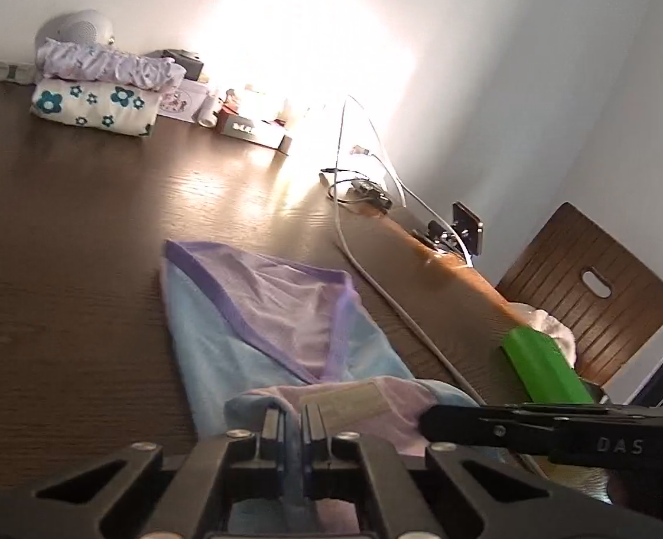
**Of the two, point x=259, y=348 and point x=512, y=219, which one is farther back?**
point x=512, y=219

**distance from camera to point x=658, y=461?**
12 cm

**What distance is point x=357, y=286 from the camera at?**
37 cm

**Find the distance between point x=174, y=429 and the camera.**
17 cm

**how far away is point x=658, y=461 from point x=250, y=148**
61 cm

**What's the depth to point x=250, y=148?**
62 cm

